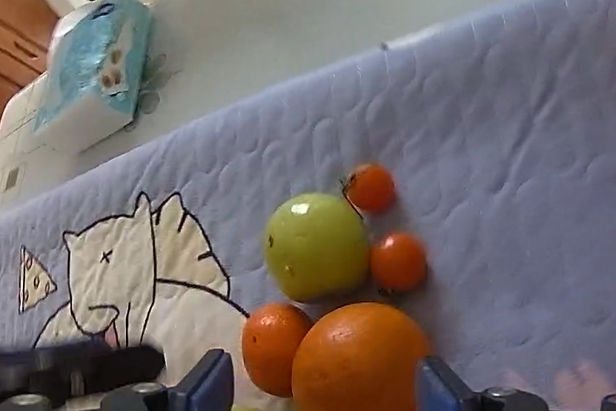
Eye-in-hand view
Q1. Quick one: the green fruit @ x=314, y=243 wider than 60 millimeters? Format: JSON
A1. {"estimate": false}

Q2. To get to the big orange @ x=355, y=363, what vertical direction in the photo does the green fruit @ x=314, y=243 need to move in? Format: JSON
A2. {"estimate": "down"}

